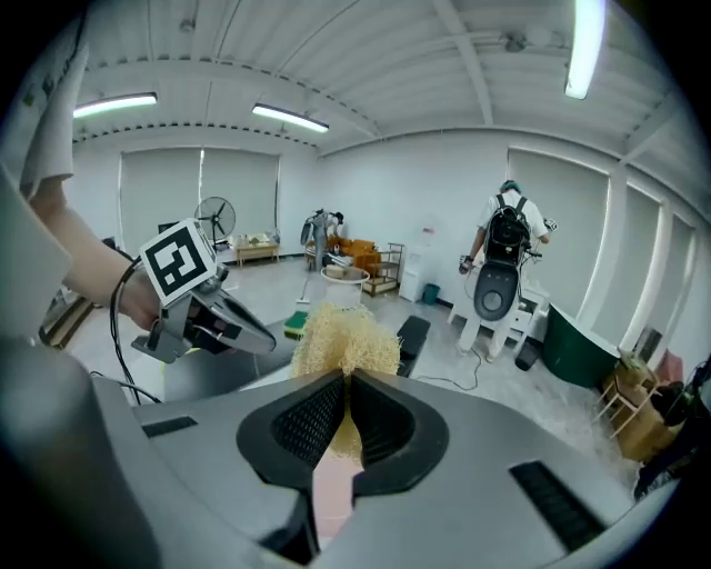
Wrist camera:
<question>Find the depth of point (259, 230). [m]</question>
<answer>3.21 m</answer>
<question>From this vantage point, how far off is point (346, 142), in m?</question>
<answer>2.70 m</answer>
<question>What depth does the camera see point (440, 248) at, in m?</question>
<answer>2.27 m</answer>
